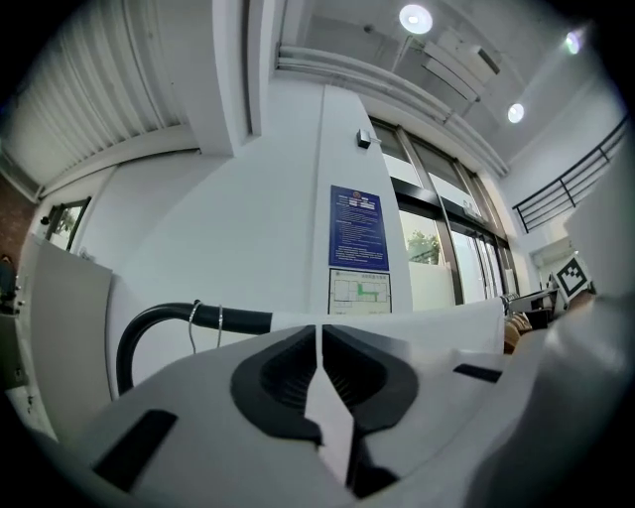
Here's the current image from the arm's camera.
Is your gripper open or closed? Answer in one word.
Closed
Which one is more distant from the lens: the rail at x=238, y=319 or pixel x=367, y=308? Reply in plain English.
pixel x=367, y=308
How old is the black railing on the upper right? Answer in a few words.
Can't tell from the photo.
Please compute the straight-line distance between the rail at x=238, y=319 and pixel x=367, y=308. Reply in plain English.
I'd say 567 mm.
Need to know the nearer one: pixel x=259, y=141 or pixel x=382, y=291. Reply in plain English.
Pixel x=382, y=291 is nearer.
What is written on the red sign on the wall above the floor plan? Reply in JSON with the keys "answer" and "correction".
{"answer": null, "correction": "The sign above the floor plan is blue, not red, and its writing is too small to read."}
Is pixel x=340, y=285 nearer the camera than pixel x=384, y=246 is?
yes
